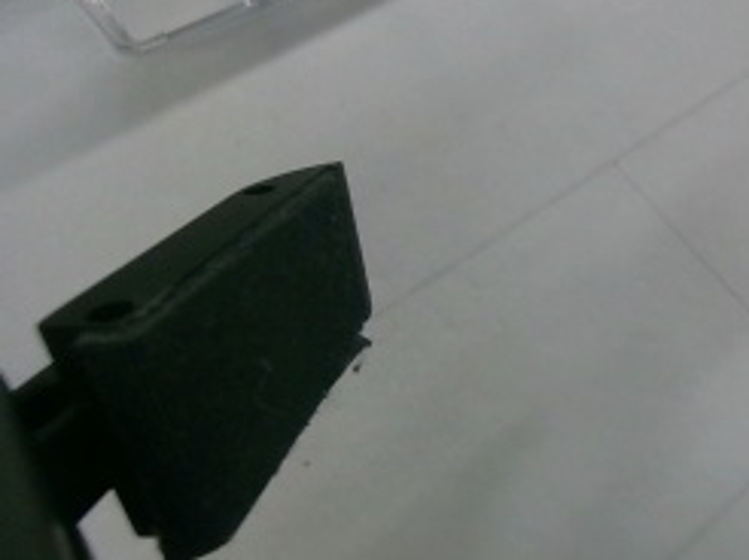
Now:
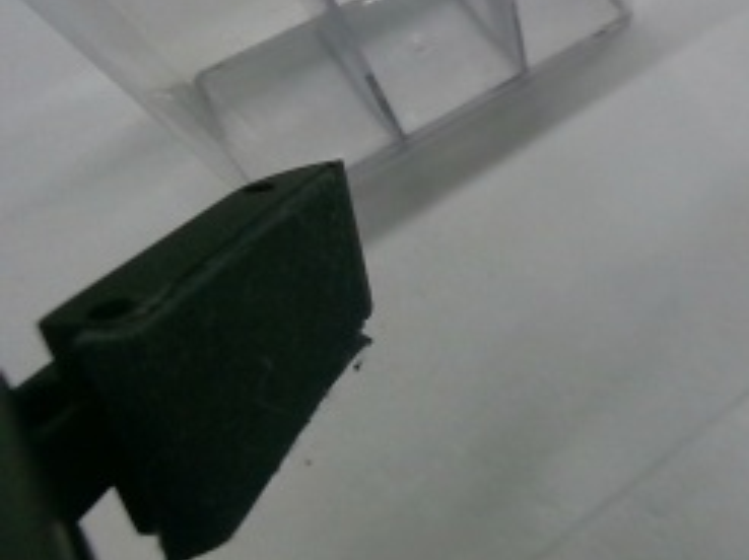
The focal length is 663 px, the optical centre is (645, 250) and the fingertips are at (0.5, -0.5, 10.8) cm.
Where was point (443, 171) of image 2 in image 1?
[299, 25]
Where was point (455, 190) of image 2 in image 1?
[309, 38]
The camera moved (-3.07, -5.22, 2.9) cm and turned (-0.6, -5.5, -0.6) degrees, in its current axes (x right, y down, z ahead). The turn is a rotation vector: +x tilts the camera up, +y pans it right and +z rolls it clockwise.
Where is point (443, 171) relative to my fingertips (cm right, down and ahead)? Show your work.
Same point in image 1: (299, 25)
Lens distortion: small
Corrected for the turn = (299, 25) rotated by (0.6, 5.5, 0.6) degrees = (378, 24)
Parallax in y = 24 - 171 = -147 px
Pixels from centre = 24 - 250 = -226 px
Depth = (focal length × move down - pixels from centre × move ahead) / parallax = (663 × (-5.22) - (-226) × 2.9) / (-147) = (-3460.86 - (-655.4)) / (-147) = -2805.46 / (-147) = 19.1 cm
Right of the camera = (x - centre x) × depth / focal length = (443 - 645) × 19.1 / 663 = -5.8 cm
Down from the camera = (y - centre y) × depth / focal length = (171 - 250) × 19.1 / 663 = -2.3 cm
From the fingertips = (right, down, depth) - fingertips = (-5.8, -2.3, 19.1) - (0.5, -0.5, 10.8) = (-6.3, -1.8, 8.3) cm
Would closing now pinch that exact spot? no
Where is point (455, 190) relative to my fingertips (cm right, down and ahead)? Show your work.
Same point in image 1: (309, 38)
Lens distortion: small
Corrected for the turn = (309, 38) rotated by (0.6, 5.5, 0.6) degrees = (387, 36)
Parallax in y = 36 - 190 = -154 px
Pixels from centre = 36 - 250 = -214 px
Depth = (focal length × move down - pixels from centre × move ahead) / parallax = (663 × (-5.22) - (-214) × 2.9) / (-154) = (-3460.86 - (-620.6)) / (-154) = -2840.26 / (-154) = 18.4 cm
Right of the camera = (x - centre x) × depth / focal length = (455 - 645) × 18.4 / 663 = -5.3 cm
Down from the camera = (y - centre y) × depth / focal length = (190 - 250) × 18.4 / 663 = -1.7 cm
From the fingertips = (right, down, depth) - fingertips = (-5.3, -1.7, 18.4) - (0.5, -0.5, 10.8) = (-5.8, -1.2, 7.6) cm
Would closing now pinch that exact spot? no
